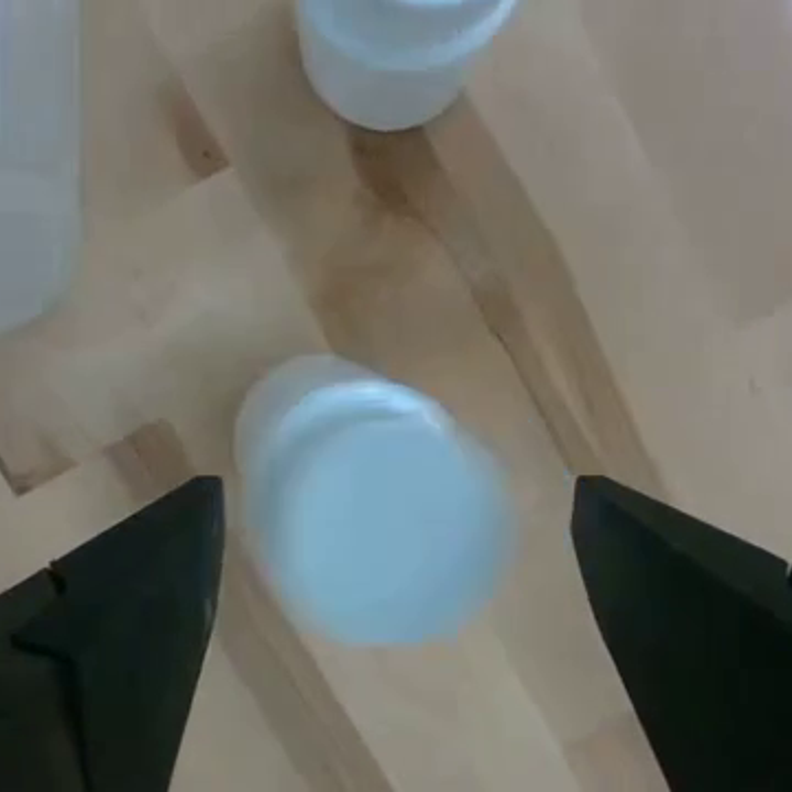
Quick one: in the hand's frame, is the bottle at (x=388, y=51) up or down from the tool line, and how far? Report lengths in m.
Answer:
0.067 meters up
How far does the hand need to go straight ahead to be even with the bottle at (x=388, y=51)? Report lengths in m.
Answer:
around 0.037 meters
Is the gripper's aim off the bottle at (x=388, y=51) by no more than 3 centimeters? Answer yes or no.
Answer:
no
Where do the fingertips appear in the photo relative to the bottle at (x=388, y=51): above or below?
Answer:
below
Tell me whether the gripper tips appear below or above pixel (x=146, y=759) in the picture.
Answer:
above
